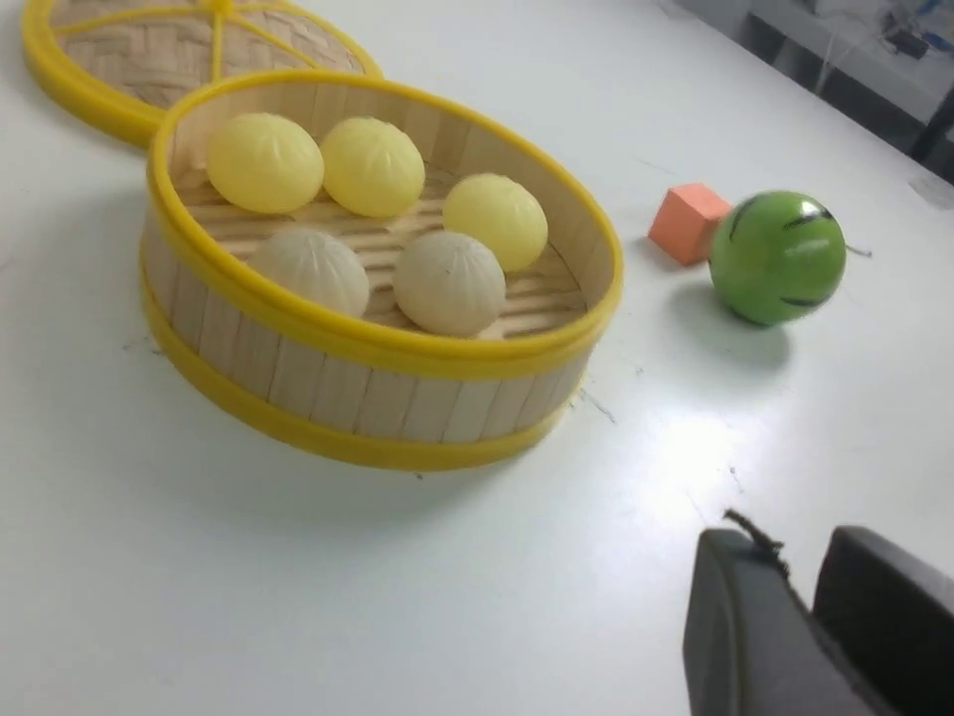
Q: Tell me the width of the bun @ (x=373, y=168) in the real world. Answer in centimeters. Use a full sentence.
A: The bun @ (x=373, y=168) is approximately 5.1 centimeters in width.
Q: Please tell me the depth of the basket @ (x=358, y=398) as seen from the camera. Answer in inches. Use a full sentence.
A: From the viewpoint of this photo, the basket @ (x=358, y=398) is 13.9 inches away.
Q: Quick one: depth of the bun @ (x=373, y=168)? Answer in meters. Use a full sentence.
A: From where the picture was taken, the bun @ (x=373, y=168) is about 0.446 meters away.
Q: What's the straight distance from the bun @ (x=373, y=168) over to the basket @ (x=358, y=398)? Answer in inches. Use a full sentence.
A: The segment joining the bun @ (x=373, y=168) and the basket @ (x=358, y=398) has a length of 5.7 inches.
